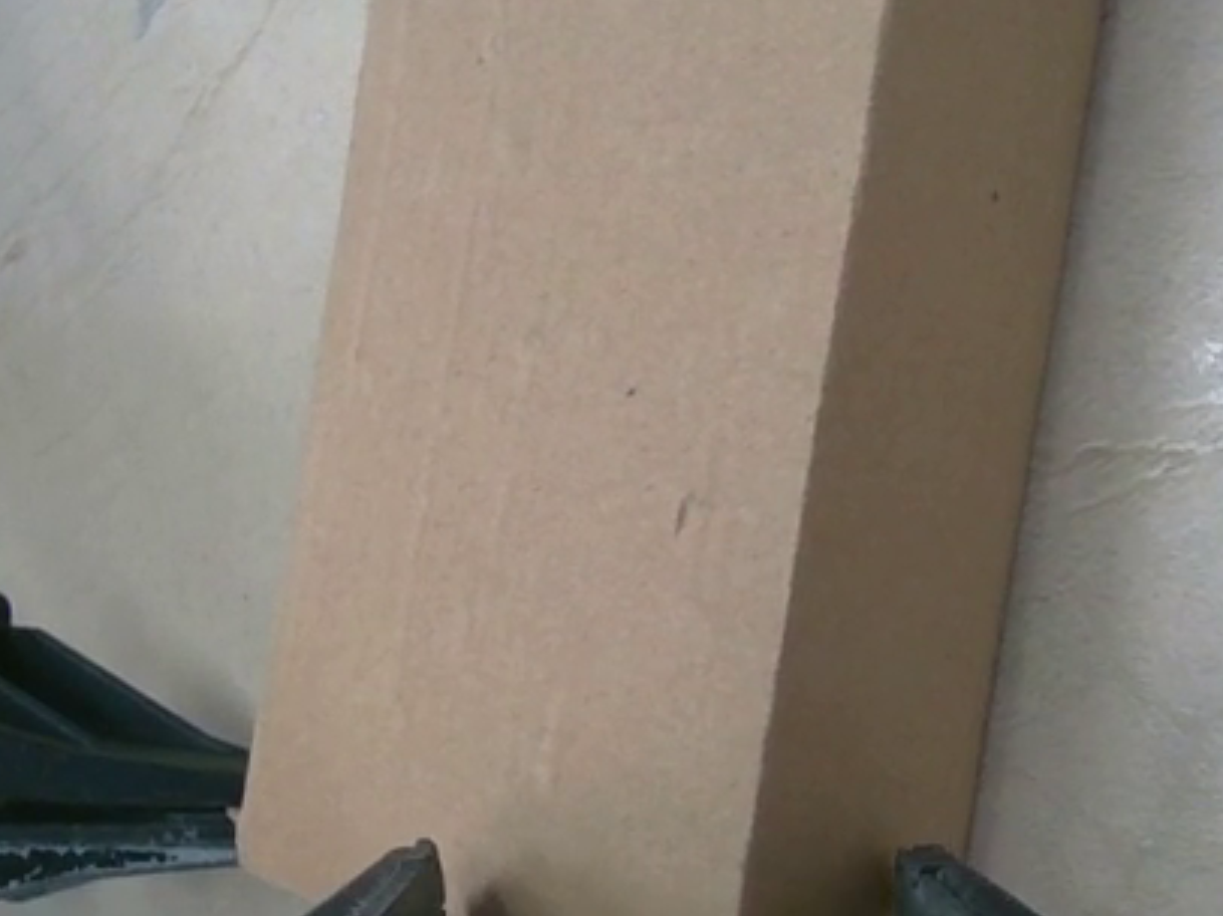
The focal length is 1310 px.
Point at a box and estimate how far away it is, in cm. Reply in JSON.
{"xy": [730, 70], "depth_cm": 14.6}
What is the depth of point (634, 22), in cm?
15.5
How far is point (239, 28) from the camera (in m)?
0.314
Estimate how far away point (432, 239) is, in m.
0.175
